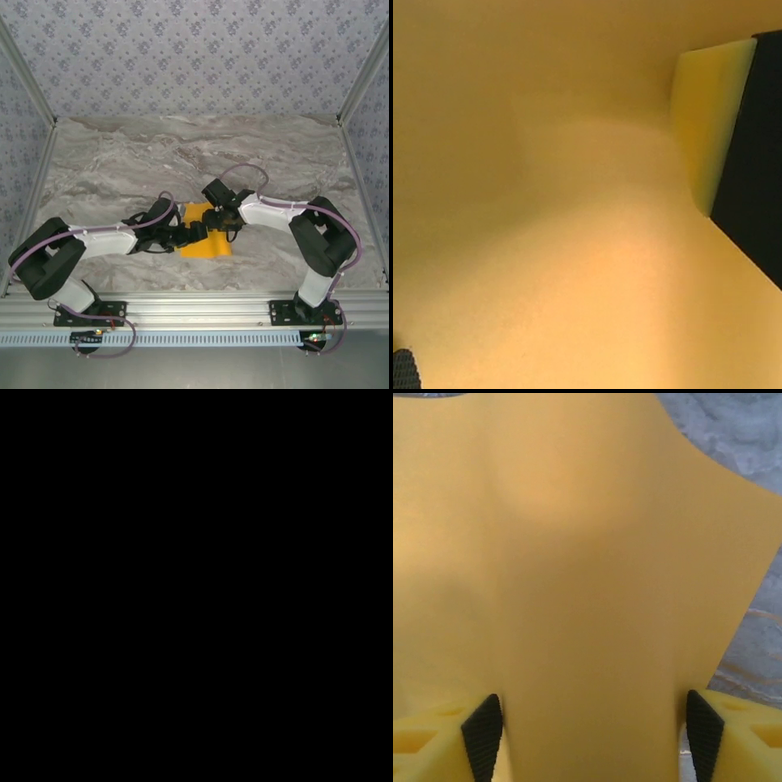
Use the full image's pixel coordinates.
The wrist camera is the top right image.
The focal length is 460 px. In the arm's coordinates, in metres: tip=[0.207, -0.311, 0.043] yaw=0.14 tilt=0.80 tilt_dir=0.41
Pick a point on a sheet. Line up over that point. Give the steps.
Sheet: at (526, 154)
Going straight down, the gripper lands at: (529, 319)
Offset right in the picture: about 0.001 m
Offset up in the picture: about 0.041 m
Picture right, in the arm's axes = (cos(yaw), sin(yaw)) = (cos(0.14), sin(0.14)) = (0.990, 0.140)
Picture up, in the arm's axes = (-sin(yaw), cos(yaw)) = (-0.140, 0.990)
Move = offset right * picture right + offset up * picture up = 0.001 * (0.990, 0.140) + 0.041 * (-0.140, 0.990) = (-0.005, 0.041) m
New position = tip + move = (0.207, -0.311) + (-0.005, 0.041) = (0.202, -0.270) m
Length of the move = sqrt((-0.005)^2 + 0.041^2) = 0.041 m
Lined up to begin with (within 0.02 m)? 0.041 >= 0.02, so no
